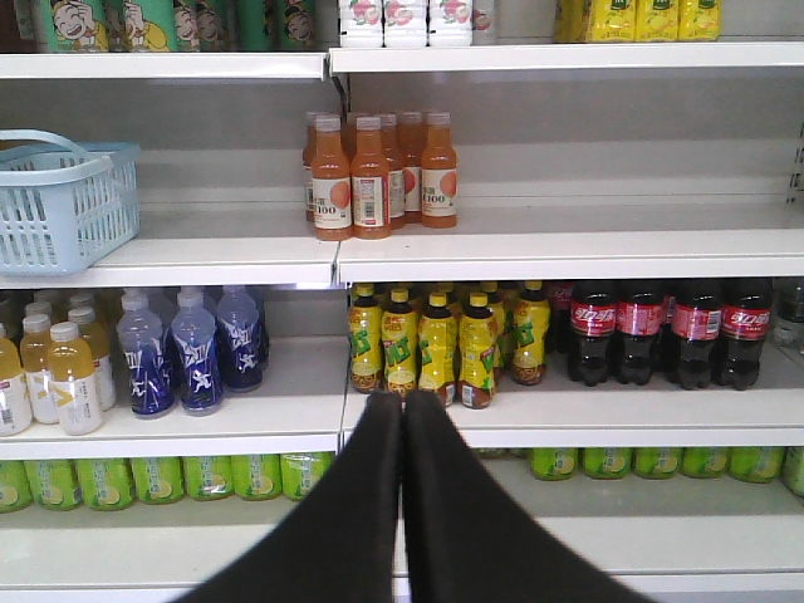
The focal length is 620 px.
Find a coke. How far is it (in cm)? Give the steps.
Position in the image: (593, 307)
Endpoints: (573, 332), (612, 334)
Size in pixels = sqrt((612 - 573)^2 + (334 - 332)^2) = 39 px
Real size: about 6.7 cm
Depth = focal length * real size / size in pixels = 620 * 6.7 / 39 = 106.5 cm
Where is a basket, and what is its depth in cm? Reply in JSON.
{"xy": [68, 194], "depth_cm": 84.4}
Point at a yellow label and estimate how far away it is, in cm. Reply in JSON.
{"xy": [364, 319], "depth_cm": 108.8}
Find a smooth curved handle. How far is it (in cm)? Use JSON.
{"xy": [77, 150], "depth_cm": 87.5}
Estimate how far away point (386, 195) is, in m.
1.026
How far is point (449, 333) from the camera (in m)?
1.046
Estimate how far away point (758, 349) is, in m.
1.112
